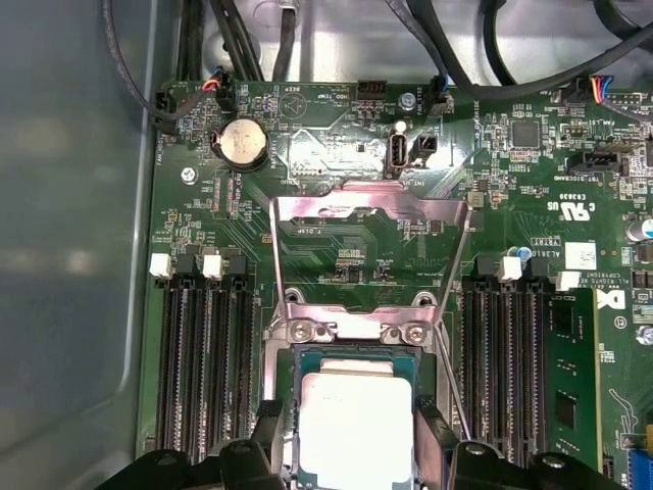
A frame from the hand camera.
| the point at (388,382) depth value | 0.15m |
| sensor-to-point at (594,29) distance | 0.19m |
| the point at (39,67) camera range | 0.11m |
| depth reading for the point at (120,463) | 0.16m |
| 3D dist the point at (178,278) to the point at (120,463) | 0.08m |
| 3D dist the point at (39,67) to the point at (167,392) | 0.12m |
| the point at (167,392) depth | 0.17m |
